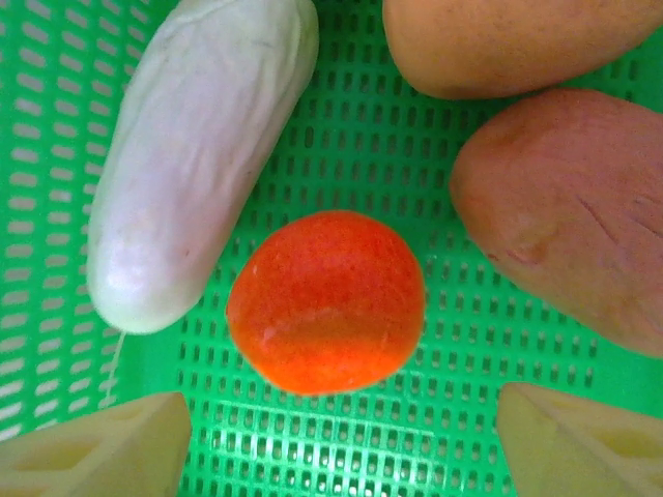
Question: Horizontally in the photo, is the path from the red tomato at x=325, y=308 to the potato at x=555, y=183 to the right or to the left?
a: left
b: right
Answer: b: right

Question: Would 8 cm of travel straight ahead put the fingertips further forward than the potato?
a: Yes
b: No
Answer: a: Yes

Question: On screen, must the potato move down or up to reach the red tomato at x=325, y=308?
a: up
b: down
Answer: b: down

